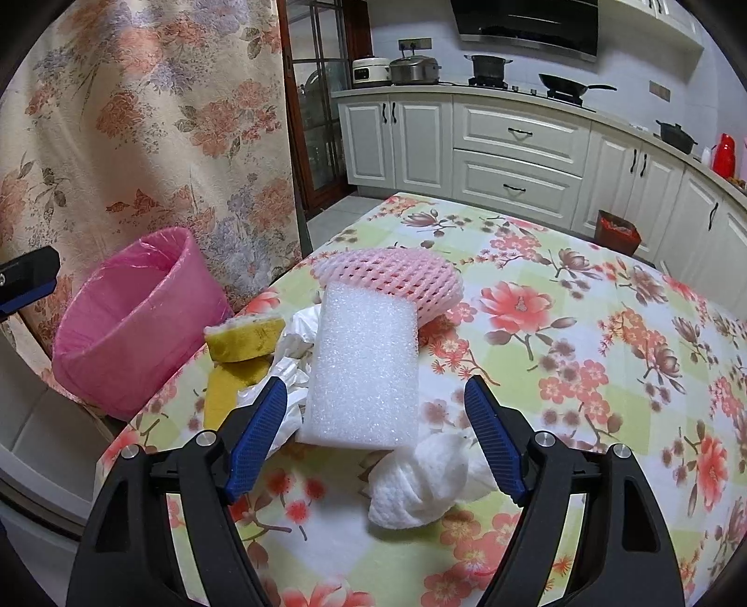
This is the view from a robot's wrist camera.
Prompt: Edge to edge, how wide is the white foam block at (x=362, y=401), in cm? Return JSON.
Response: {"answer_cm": 5.3}

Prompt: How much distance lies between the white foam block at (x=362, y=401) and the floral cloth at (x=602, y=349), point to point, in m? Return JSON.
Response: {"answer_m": 0.231}

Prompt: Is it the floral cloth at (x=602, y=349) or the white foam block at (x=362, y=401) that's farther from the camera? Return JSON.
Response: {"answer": "floral cloth"}

